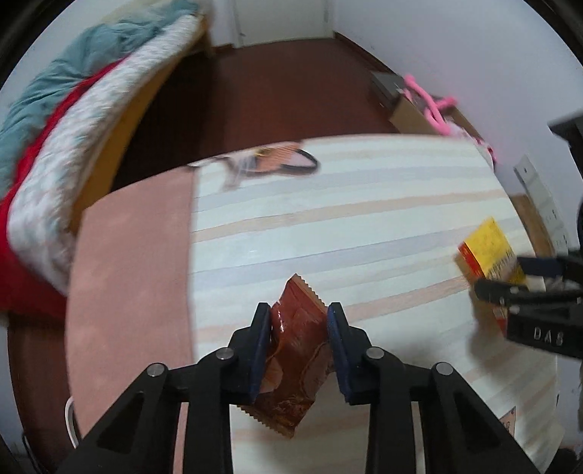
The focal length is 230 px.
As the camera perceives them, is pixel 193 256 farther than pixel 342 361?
Yes

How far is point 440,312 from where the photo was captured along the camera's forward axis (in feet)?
0.50

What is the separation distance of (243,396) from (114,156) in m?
0.62

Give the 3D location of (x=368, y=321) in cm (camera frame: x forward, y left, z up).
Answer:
(15.7, -5.7, -6.2)

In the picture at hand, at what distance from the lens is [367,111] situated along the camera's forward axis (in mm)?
968

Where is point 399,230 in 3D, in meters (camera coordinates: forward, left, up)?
(0.188, -0.094, 0.006)

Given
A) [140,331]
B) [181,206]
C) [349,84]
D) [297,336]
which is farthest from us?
[349,84]

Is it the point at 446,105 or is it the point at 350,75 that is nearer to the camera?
the point at 446,105

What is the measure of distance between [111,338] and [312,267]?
0.664 ft

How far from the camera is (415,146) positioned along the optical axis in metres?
0.23

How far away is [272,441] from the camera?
119 millimetres

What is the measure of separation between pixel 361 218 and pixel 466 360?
0.511 ft

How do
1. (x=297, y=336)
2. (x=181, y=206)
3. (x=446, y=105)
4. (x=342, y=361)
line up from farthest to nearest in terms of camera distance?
(x=446, y=105), (x=181, y=206), (x=297, y=336), (x=342, y=361)

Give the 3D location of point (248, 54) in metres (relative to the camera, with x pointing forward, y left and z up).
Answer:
(1.422, 0.355, 1.467)

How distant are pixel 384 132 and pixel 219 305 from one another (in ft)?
3.29

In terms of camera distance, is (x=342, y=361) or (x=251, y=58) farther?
(x=251, y=58)

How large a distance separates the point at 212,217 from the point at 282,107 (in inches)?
38.73

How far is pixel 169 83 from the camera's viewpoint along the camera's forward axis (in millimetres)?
1288

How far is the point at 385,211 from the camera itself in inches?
7.79

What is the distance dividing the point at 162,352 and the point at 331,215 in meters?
0.18

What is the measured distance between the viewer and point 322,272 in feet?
0.58

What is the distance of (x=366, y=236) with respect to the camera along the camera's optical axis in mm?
188

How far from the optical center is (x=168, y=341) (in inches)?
6.16
